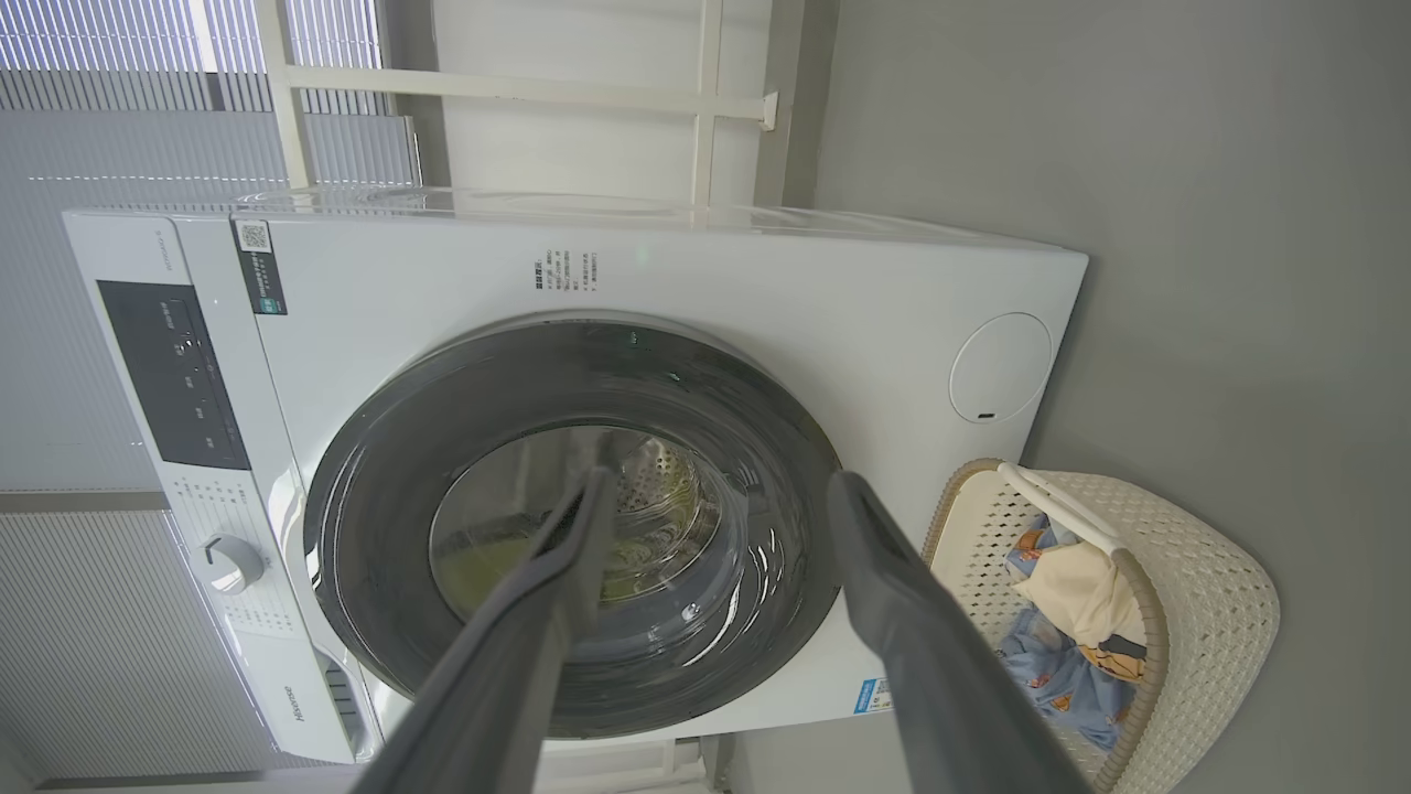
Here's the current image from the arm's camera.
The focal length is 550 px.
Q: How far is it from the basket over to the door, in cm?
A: Around 56.6 centimeters.
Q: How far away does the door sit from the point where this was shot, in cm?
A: I'd say 39.0 centimeters.
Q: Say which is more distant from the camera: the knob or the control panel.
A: The knob is further.
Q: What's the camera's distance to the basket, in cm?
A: 33.0 centimeters or so.
